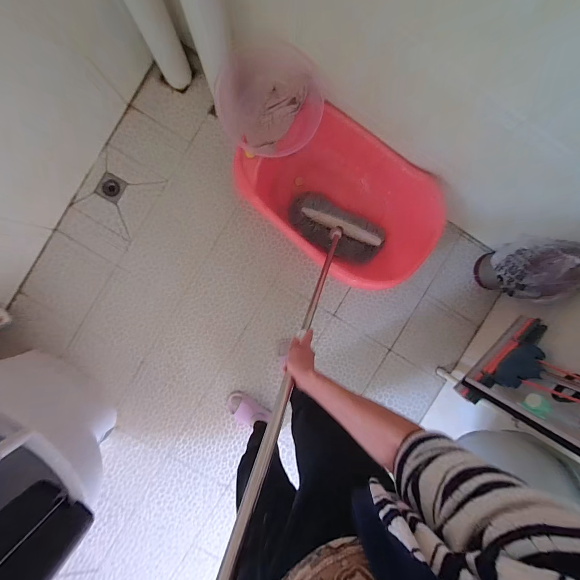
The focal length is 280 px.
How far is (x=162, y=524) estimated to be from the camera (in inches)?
49.44

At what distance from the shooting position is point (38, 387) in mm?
930

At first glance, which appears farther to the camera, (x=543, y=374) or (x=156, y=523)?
(x=156, y=523)

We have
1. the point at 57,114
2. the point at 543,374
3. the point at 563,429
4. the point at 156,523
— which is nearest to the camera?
the point at 563,429

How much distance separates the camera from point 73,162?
44.11 inches

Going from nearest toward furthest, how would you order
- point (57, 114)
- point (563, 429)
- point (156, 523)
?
point (563, 429) → point (57, 114) → point (156, 523)

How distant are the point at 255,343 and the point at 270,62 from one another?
102.6cm

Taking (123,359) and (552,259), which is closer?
(552,259)

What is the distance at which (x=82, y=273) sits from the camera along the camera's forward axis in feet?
3.91

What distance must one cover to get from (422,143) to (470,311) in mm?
808

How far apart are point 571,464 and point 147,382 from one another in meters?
1.43

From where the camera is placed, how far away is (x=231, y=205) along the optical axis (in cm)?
120.8

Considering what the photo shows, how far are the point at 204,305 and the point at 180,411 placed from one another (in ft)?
1.58

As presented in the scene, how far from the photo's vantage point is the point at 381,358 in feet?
4.18

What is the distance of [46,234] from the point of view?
1.16 metres

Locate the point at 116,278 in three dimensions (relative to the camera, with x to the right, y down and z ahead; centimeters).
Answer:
(-75.2, -5.1, 120.5)

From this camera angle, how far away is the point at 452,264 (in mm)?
1298

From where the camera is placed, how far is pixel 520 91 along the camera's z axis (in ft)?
3.06

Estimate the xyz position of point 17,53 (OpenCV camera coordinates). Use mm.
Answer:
(-825, -716, 842)

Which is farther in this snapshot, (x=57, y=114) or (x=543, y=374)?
(x=57, y=114)

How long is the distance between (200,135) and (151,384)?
3.630 feet

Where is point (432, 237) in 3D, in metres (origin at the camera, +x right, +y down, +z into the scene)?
(0.512, -0.189, 0.998)

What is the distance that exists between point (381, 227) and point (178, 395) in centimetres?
113.8
